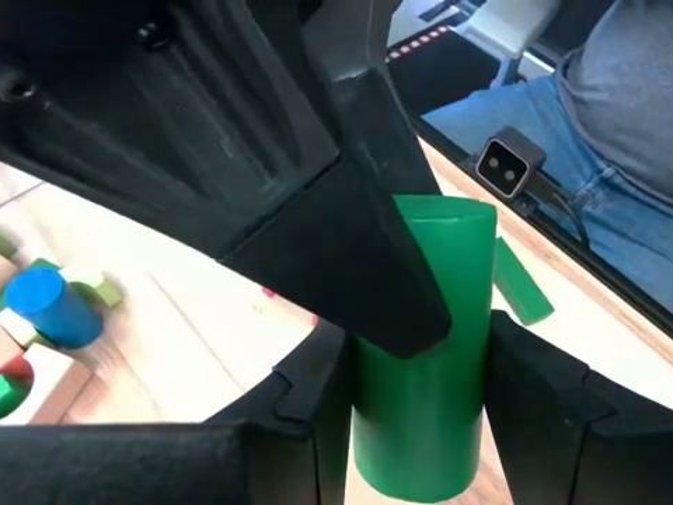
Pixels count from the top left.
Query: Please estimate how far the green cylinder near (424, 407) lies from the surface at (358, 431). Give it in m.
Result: Close to 0.019 m.
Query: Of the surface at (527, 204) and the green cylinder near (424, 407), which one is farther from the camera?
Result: The surface at (527, 204) is the farther one.
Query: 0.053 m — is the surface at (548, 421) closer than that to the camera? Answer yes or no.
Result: no
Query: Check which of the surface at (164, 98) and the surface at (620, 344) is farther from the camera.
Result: Looks like the surface at (620, 344).
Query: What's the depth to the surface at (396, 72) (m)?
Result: I'd say 1.769 m.
